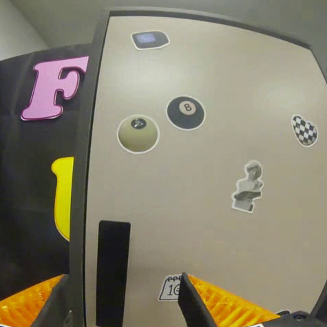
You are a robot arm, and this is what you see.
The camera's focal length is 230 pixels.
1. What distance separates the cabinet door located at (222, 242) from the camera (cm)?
Approx. 23.3 centimeters.
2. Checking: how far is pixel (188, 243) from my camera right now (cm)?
Approx. 23.0 centimeters.
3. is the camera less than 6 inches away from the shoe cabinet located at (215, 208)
No.
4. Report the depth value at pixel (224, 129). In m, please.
Approx. 0.254 meters.
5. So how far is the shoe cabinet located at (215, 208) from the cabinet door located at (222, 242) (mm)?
Approx. 46 millimeters.
